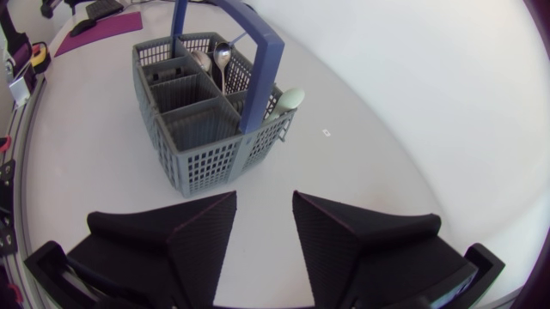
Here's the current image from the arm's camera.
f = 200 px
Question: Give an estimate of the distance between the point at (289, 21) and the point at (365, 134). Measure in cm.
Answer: In the real scene, the point at (289, 21) and the point at (365, 134) are separated by 57.7 cm, point to point.

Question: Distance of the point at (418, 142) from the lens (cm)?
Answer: The point at (418, 142) appears at a camera distance of 46.4 cm.

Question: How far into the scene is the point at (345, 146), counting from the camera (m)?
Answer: The distance from the camera to the point at (345, 146) is 0.405 m.

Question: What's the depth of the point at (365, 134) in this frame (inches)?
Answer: The distance from the camera to the point at (365, 134) is 18.3 in.

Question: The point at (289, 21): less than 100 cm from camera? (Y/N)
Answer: Y

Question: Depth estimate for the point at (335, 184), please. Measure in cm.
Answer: Looking through the camera, the point at (335, 184) is about 33.5 cm away.

